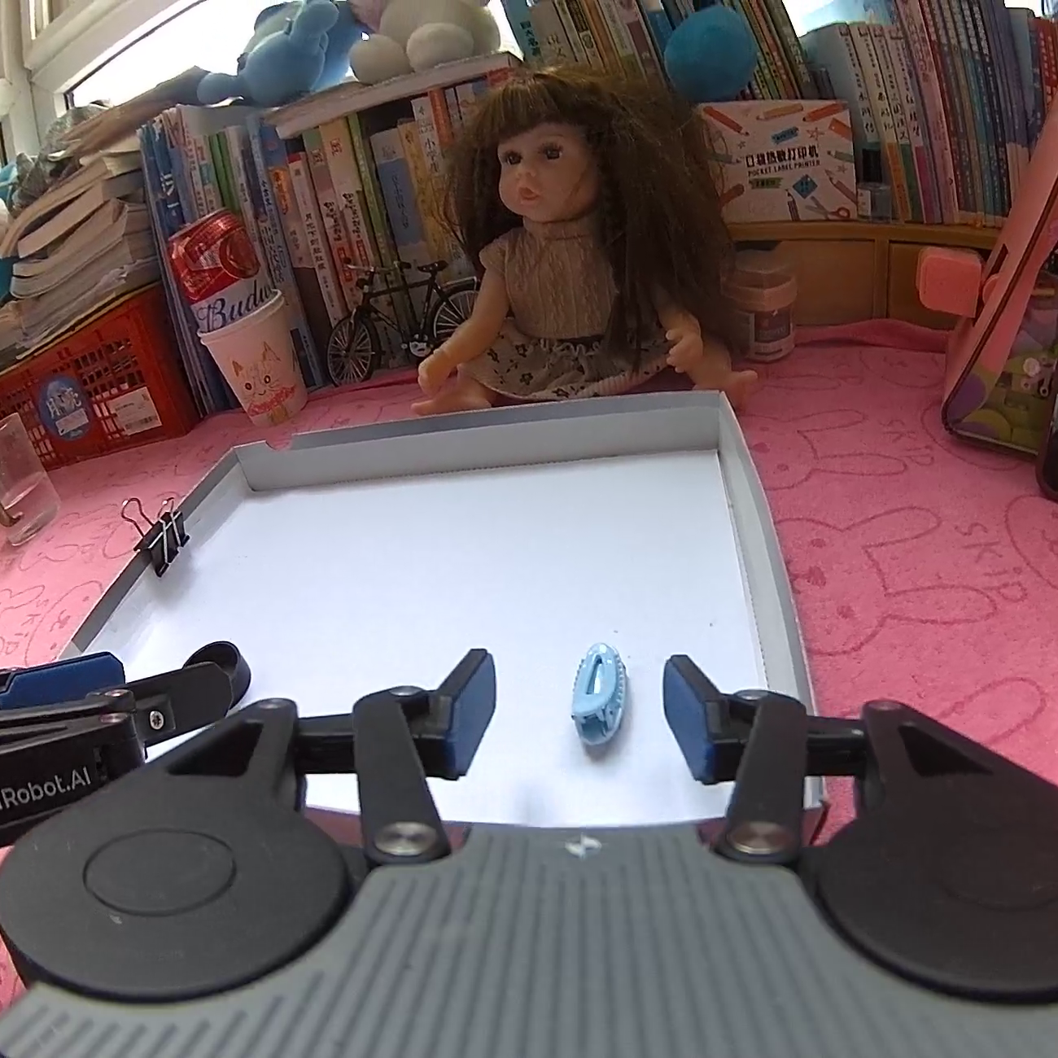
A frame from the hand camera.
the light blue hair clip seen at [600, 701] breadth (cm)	2
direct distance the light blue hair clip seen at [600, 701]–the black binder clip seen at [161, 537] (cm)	25
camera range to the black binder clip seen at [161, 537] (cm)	27
